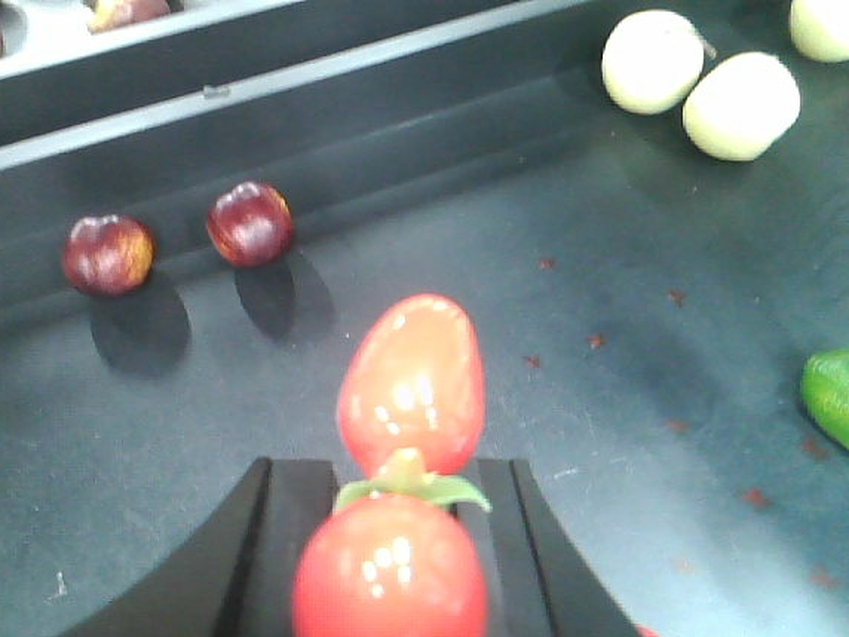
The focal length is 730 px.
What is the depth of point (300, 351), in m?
0.521
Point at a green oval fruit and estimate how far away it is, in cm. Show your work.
Location: (843, 379)
Edges: (842, 349), (842, 444)
Apparent size = 444 − 349 = 95 px
True size ≈ 5.9 cm
Distance = focal length × true size ÷ apparent size = 730 × 5.9 ÷ 95 = 45.3 cm
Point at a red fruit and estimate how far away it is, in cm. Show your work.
Location: (250, 223)
Edges: (212, 241), (288, 208)
Apparent size = √((288 − 212)² + (241 − 208)²) = 83 px
True size ≈ 6.1 cm
Distance = focal length × true size ÷ apparent size = 730 × 6.1 ÷ 83 = 53.7 cm
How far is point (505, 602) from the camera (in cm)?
8.5
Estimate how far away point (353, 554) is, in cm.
8.1
